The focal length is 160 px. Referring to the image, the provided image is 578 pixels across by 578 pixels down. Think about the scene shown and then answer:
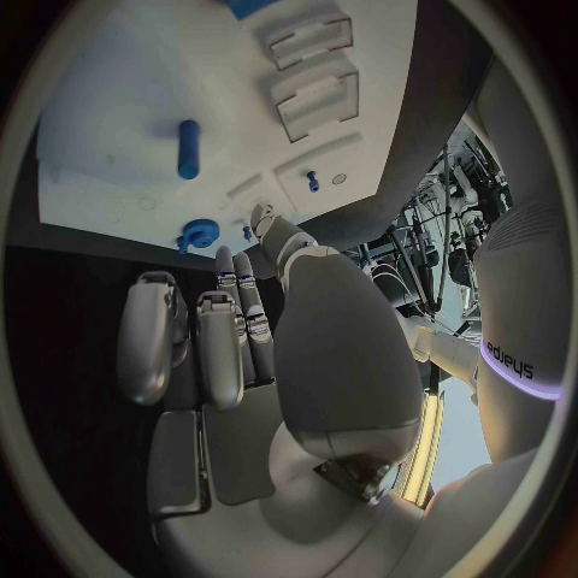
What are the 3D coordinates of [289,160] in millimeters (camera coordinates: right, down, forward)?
(6, -121, 169)

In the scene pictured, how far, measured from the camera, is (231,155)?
0.14 metres

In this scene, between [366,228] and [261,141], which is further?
[366,228]

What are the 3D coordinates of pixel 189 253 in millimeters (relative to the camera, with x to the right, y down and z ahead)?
(-207, -61, 314)

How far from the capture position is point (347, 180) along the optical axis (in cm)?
22.0

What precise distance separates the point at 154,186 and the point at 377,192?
37.3cm

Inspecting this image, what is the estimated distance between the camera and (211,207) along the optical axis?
205mm

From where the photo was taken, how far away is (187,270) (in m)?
0.40

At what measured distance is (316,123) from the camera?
0.11 m

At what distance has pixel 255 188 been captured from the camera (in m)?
0.20

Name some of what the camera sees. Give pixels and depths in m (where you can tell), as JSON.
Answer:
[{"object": "board", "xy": [119, 108]}, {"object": "small peg", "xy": [313, 181], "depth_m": 0.185}, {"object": "cylinder", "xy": [187, 147], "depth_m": 0.082}, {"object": "gear", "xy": [199, 233], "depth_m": 0.230}]

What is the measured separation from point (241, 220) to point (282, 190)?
8.7 cm

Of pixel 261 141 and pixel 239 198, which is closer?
pixel 261 141

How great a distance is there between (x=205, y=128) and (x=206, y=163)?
3.7 cm

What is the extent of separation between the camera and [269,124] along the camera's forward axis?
0.392 ft

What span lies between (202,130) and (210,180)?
0.195 feet

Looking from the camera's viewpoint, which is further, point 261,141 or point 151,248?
point 151,248

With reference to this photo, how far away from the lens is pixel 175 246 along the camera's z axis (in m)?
0.26
